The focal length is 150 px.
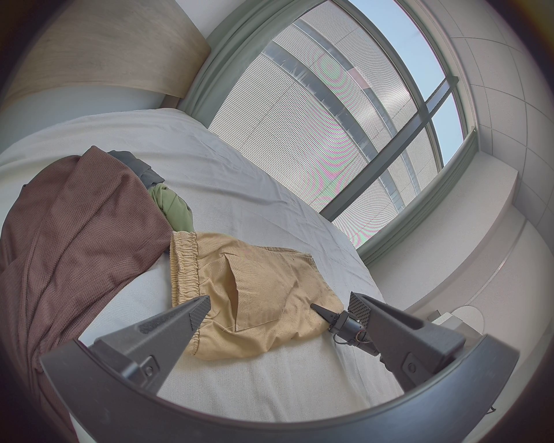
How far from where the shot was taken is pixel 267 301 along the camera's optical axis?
228 millimetres

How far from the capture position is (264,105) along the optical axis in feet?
3.043

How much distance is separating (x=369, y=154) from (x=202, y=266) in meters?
1.630

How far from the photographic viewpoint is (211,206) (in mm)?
382

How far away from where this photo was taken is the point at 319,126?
106.3 centimetres

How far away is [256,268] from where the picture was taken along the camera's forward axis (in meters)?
0.269

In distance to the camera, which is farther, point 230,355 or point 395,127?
point 395,127

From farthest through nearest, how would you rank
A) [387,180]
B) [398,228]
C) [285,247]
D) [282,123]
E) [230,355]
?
1. [398,228]
2. [387,180]
3. [282,123]
4. [285,247]
5. [230,355]

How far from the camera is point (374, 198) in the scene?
1.423 metres

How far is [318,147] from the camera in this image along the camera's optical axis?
117.0cm

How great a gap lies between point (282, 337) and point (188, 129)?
92.7 cm

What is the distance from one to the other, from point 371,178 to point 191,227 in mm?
1517

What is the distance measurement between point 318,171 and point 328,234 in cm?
60.0

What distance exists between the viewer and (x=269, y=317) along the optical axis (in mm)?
223

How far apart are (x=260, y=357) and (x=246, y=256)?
18.4 cm

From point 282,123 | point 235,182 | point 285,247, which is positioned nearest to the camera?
point 285,247

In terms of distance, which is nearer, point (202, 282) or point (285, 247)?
point (202, 282)

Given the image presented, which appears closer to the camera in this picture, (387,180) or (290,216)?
(290,216)

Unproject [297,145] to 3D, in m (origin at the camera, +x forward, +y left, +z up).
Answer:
(1.138, -0.168, 0.630)

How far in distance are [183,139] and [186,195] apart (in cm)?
37.5

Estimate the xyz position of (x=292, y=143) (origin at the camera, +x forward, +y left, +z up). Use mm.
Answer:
(1124, -126, 639)

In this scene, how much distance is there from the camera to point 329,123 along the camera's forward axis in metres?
1.054

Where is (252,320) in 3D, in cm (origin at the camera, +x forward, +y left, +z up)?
(19.0, 3.5, -14.2)
